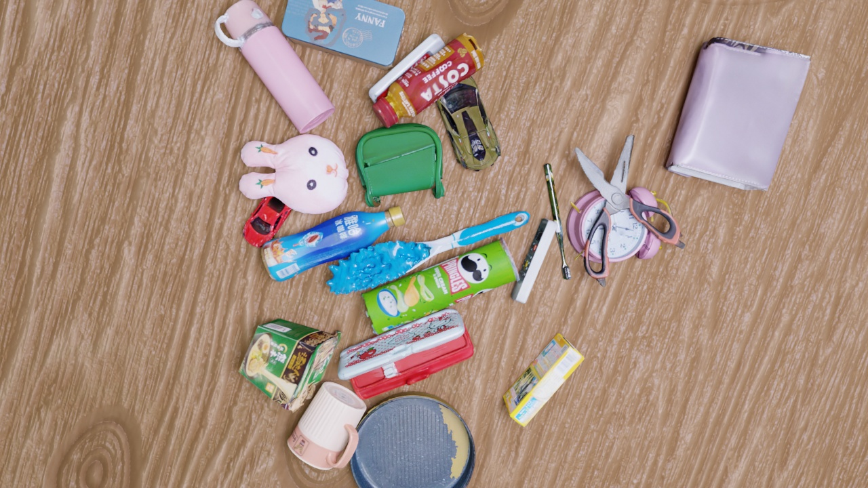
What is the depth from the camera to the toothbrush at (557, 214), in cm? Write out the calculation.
Edges: (546, 163), (568, 279)
Actual size across the view ≈ 18.5 cm
Size in the image = √((568 − 546)² + (279 − 163)²) = 118 px
Focal length ≈ 620 px
Depth = focal length × actual size ÷ size in the image = 620 × 18.5 ÷ 118 = 97.2 cm
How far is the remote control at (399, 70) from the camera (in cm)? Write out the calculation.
Edges: (370, 97), (440, 37)
Actual size across the view ≈ 13.8 cm
Size in the image = √((440 − 370)² + (97 − 37)²) = 92 px
Depth = focal length × actual size ÷ size in the image = 620 × 13.8 ÷ 92 = 93.0 cm
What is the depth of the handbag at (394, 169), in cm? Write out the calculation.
Edges: (356, 163), (442, 163)
Actual size across the view ≈ 13.0 cm
Size in the image = 442 − 356 = 86 px
Depth = focal length × actual size ÷ size in the image = 620 × 13.0 ÷ 86 = 93.7 cm
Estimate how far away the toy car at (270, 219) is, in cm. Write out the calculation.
Edges: (279, 200), (250, 244)
Actual size across the view ≈ 8.2 cm
Size in the image = √((279 − 250)² + (244 − 200)²) = 53 px
Depth = focal length × actual size ÷ size in the image = 620 × 8.2 ÷ 53 = 95.9 cm
